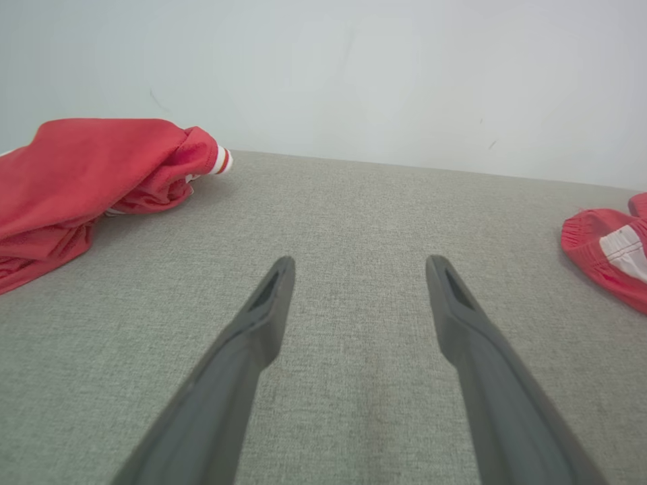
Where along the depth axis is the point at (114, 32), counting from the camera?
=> The point at (114, 32) sits about 537 mm away.
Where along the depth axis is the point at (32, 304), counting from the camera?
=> The point at (32, 304) sits about 216 mm away.
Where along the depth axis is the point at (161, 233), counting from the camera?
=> The point at (161, 233) sits about 274 mm away.
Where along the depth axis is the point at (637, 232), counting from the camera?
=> The point at (637, 232) sits about 206 mm away.
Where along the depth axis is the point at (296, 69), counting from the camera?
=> The point at (296, 69) sits about 539 mm away.
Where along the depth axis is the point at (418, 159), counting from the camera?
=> The point at (418, 159) sits about 594 mm away.
